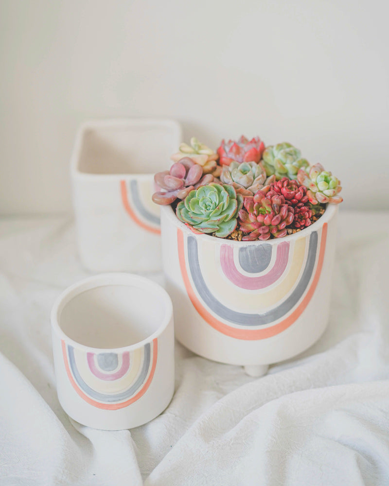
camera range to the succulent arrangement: 69.2 centimetres.
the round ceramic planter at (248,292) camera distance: 68.2 centimetres.
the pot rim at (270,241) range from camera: 66.7 centimetres.
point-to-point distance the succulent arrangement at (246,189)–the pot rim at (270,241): 5.0 centimetres.
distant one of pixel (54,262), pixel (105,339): Pixel (54,262).
